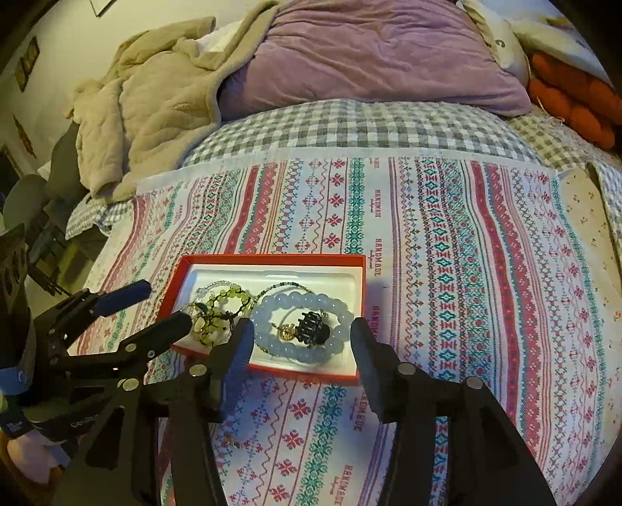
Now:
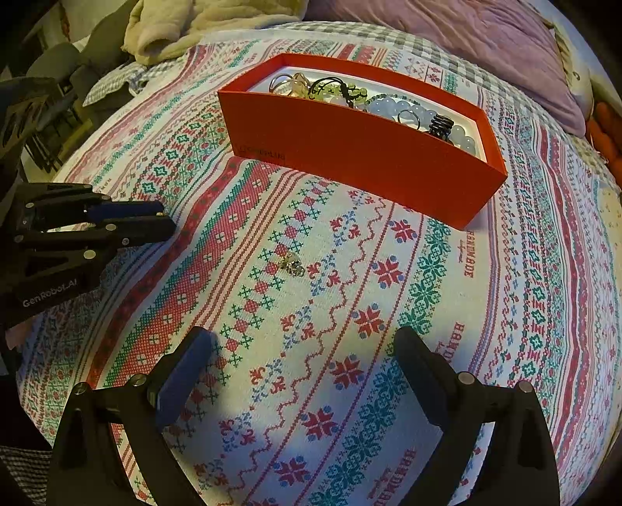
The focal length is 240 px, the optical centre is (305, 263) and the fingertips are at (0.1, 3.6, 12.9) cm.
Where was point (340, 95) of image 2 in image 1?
[226, 319]
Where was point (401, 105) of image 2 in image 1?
[278, 301]
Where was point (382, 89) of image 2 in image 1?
[267, 275]
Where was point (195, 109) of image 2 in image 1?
[149, 302]
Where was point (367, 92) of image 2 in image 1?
[251, 296]
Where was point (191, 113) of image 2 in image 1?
[147, 308]
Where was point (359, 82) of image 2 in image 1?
[250, 273]
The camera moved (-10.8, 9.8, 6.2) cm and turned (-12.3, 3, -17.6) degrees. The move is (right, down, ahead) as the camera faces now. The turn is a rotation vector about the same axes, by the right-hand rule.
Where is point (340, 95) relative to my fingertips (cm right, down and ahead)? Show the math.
Same point in image 1: (226, 319)
Lens distortion: too large to triangulate
Depth by eye ≈ 13.6 cm
Right of the camera ≈ 2.5 cm
Down from the camera ≈ -11.8 cm
Offset = (right, down, depth) - fingertips = (2.5, -11.8, 13.6) - (0.1, 3.6, 12.9) = (2.4, -15.4, 0.7) cm
Between the fingers? no
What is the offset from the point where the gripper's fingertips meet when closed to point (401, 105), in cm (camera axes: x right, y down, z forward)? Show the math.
Same point in image 1: (278, 301)
Lens distortion: too large to triangulate
Depth by eye ≈ 14.3 cm
Right of the camera ≈ 7.4 cm
Down from the camera ≈ -12.1 cm
Offset = (right, down, depth) - fingertips = (7.4, -12.1, 14.3) - (0.1, 3.6, 12.9) = (7.3, -15.7, 1.4) cm
Between the fingers? no
